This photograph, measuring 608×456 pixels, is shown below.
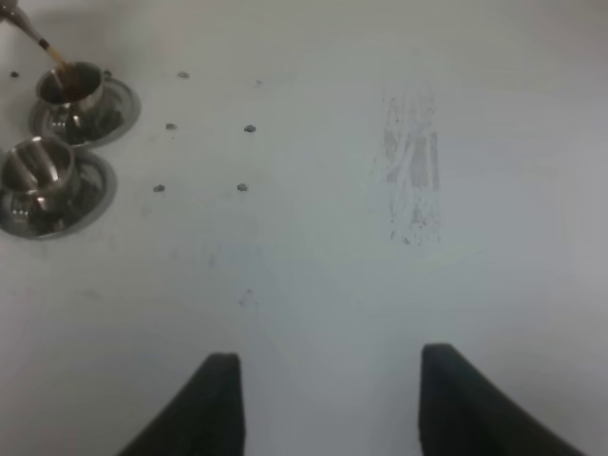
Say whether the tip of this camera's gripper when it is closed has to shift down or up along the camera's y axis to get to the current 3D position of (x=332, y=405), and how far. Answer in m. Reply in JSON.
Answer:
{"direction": "down", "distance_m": 0.076}

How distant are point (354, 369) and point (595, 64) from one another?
15.03 inches

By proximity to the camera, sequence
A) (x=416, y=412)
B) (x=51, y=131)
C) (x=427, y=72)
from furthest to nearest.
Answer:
(x=427, y=72) > (x=51, y=131) > (x=416, y=412)

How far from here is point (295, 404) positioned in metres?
0.356

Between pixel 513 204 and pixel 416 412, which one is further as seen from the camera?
pixel 513 204

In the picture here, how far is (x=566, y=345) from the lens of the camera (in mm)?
371

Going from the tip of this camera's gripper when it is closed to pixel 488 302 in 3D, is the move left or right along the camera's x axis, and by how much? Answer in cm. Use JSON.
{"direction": "right", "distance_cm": 12.3}

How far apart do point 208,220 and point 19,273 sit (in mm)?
143

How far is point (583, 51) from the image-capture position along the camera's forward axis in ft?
1.807

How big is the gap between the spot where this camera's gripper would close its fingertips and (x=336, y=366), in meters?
0.257

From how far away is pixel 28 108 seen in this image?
1.766ft

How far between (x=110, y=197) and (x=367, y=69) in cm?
26.6

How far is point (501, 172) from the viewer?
464 mm

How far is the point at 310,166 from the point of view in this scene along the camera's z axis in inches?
18.79

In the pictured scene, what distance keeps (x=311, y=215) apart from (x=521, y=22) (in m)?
0.322

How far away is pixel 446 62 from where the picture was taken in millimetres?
551

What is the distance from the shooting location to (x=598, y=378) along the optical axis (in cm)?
9.7

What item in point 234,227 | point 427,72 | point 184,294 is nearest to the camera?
point 184,294

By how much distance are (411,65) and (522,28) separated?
12.4cm

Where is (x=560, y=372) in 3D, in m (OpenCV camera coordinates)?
(0.048, 0.026, 0.108)

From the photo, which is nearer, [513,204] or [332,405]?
[332,405]

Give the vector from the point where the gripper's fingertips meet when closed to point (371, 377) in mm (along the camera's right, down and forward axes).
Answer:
(40, 62, 245)

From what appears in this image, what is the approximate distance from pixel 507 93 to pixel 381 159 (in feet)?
0.461

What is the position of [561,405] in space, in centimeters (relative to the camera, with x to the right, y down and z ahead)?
(4.8, 3.2, 10.8)

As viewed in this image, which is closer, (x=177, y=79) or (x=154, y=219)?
(x=154, y=219)

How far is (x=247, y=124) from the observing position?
1.679ft

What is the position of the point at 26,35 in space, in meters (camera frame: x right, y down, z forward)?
(-0.292, -0.208, 0.612)
